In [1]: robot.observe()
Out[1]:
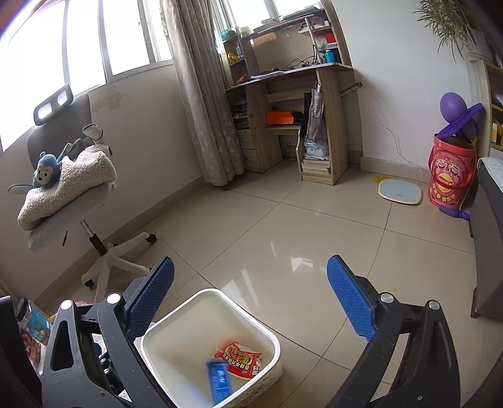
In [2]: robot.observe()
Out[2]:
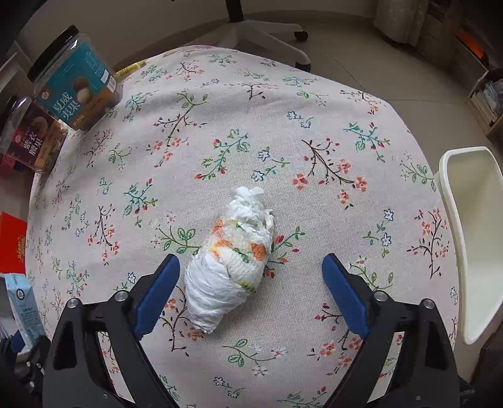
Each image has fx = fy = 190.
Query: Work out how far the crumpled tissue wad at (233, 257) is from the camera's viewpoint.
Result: Approximately 3.7 in.
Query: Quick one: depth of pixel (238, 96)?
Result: Approximately 6.2 in.
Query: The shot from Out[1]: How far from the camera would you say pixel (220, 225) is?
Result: Approximately 40.9 in.
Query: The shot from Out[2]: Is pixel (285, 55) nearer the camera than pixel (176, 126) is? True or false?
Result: False.
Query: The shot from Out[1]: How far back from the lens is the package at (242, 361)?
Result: Approximately 15.1 in.
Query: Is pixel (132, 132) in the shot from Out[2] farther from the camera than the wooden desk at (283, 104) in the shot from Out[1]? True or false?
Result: False.
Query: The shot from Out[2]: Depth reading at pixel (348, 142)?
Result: Approximately 5.3 in.
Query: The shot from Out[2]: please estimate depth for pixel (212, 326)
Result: Approximately 3.7 in.
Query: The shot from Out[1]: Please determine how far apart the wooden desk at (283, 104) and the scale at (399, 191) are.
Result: Approximately 41.7 in.
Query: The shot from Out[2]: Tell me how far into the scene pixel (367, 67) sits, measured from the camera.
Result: Approximately 20.5 in.
